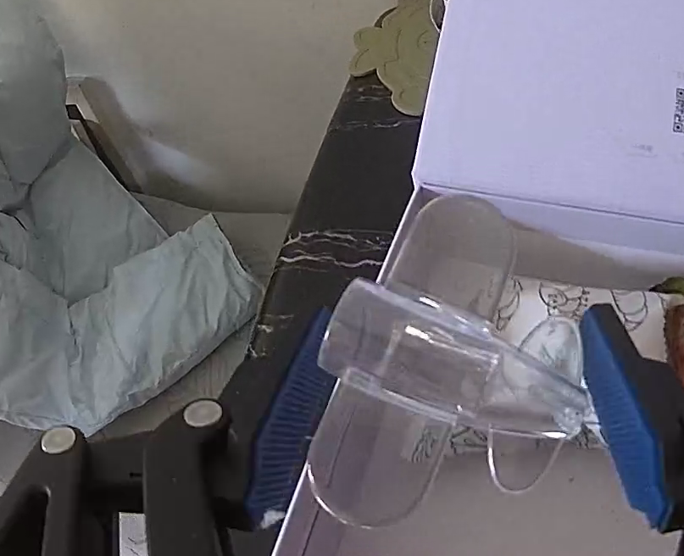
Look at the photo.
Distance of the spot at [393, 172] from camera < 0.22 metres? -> No
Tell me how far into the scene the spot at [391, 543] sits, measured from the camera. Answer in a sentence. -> The camera is 0.190 metres from the spot at [391, 543].
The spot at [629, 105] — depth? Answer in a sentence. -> It's roughly 0.173 metres from the lens.
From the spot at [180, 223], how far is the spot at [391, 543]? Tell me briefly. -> About 0.588 metres apart.
